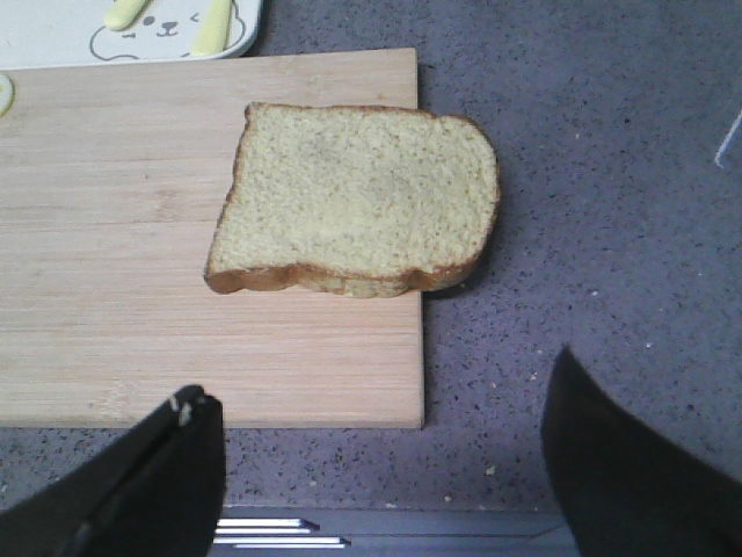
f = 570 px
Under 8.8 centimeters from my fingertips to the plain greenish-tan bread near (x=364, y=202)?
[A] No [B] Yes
[A]

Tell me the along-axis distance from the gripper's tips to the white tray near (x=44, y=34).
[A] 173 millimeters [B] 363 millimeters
[B]

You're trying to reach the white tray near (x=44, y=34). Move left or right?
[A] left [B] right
[A]

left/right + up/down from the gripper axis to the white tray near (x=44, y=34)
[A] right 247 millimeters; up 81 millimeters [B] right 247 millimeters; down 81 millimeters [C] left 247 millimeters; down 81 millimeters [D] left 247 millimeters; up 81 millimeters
[D]

